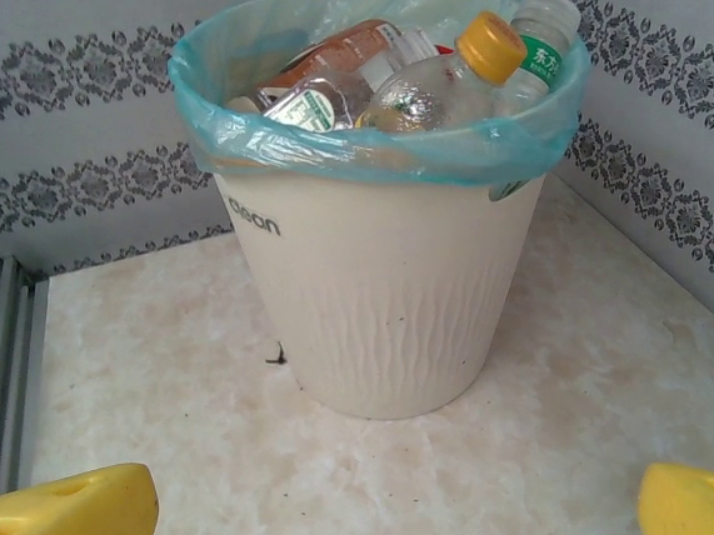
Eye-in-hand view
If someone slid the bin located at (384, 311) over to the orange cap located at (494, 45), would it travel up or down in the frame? up
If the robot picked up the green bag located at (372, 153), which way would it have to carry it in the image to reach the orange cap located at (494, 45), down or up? up
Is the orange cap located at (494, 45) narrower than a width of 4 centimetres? Yes.
